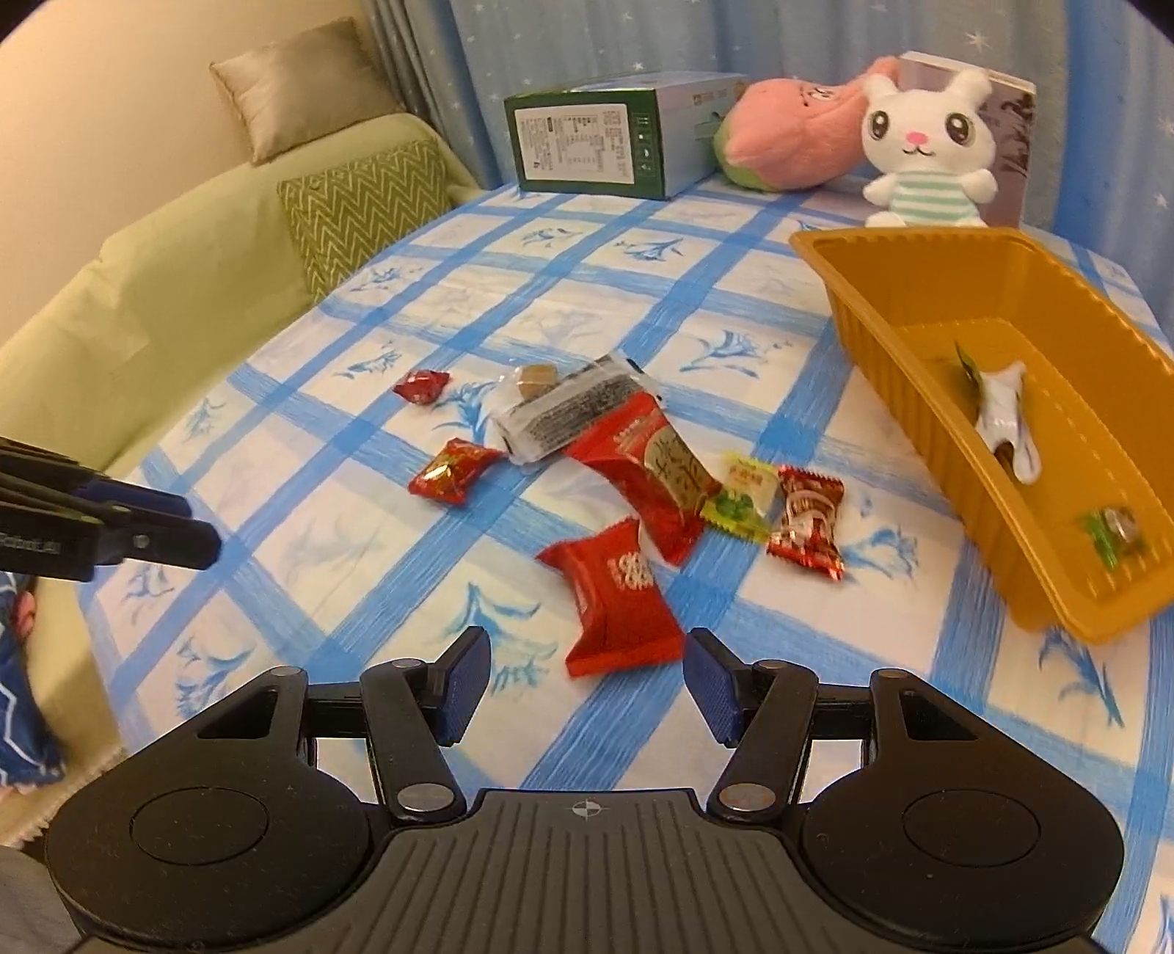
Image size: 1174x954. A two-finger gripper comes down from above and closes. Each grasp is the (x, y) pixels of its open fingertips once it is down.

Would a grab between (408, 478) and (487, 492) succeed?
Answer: Yes

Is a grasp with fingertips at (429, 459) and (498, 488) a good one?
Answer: Yes

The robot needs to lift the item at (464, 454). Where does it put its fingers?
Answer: [[415, 467], [496, 495]]

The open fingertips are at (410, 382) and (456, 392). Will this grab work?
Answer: Yes

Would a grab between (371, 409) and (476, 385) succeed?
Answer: Yes

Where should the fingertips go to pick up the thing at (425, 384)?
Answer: [[389, 401], [457, 385]]

